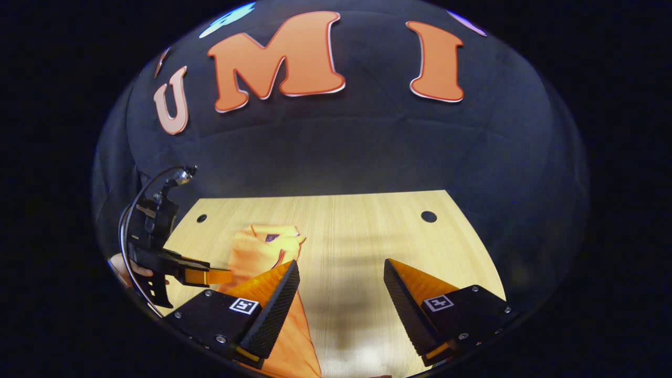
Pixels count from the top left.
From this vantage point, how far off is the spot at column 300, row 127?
37.5 cm
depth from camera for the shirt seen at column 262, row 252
39.2 cm
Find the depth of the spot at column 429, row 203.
52.9 cm
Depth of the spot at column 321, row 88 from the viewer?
29.3 cm
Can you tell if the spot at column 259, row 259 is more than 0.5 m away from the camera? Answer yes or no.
no
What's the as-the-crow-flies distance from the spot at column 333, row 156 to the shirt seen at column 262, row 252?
35.2 cm
